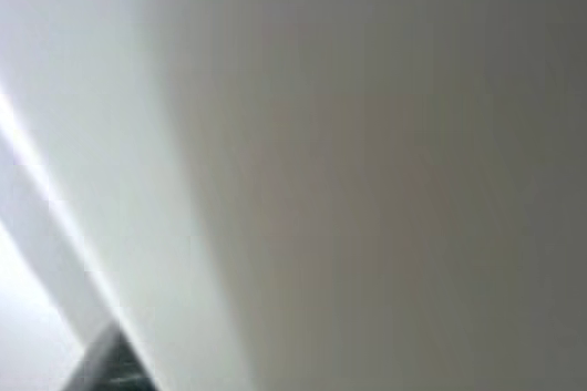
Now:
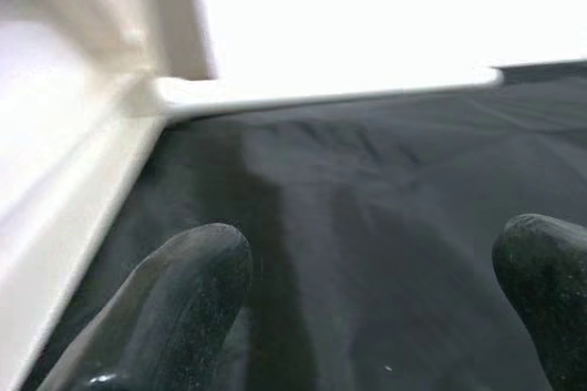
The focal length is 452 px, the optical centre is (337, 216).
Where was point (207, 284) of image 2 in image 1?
on the gripper
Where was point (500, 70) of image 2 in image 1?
out of view
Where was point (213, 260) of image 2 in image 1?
on the gripper
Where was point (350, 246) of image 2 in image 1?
out of view
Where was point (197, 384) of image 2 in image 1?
on the gripper
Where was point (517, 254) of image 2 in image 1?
on the gripper
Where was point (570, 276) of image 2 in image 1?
on the gripper
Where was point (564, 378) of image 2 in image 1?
on the gripper
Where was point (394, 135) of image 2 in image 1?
out of view
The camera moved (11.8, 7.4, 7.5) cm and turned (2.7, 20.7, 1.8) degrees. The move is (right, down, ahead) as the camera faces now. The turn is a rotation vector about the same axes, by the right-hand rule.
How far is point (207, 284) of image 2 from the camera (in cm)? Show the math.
Same point in image 1: it moves with the camera, so can't triangulate
Depth by eye ≈ 7.6 cm
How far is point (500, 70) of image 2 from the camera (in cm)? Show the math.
Same point in image 1: out of view, so can't triangulate
Depth by eye ≈ 59.4 cm
